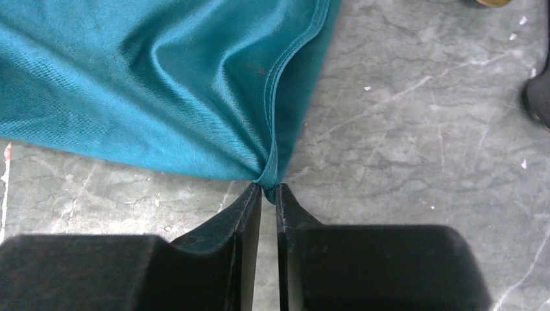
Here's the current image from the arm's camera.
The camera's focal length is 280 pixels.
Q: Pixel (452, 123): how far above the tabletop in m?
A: Its height is 0.000 m.
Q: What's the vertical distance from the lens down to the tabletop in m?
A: It's 0.180 m up.
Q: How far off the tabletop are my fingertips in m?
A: I'd estimate 0.032 m.
